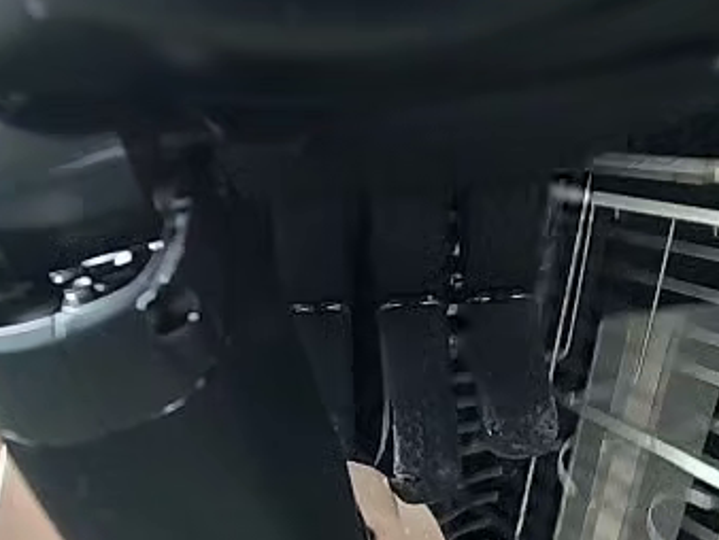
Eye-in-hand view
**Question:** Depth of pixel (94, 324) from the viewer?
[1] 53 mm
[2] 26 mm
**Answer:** 1

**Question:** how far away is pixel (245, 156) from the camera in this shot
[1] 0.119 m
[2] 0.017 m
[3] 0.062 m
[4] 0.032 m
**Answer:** 3

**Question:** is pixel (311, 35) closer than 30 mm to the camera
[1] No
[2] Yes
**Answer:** 1

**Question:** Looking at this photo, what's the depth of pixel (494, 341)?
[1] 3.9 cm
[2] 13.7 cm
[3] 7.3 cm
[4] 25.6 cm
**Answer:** 2

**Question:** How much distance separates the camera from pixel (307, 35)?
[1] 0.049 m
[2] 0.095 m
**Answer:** 1

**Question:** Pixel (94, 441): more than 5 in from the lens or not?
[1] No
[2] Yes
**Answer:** 1

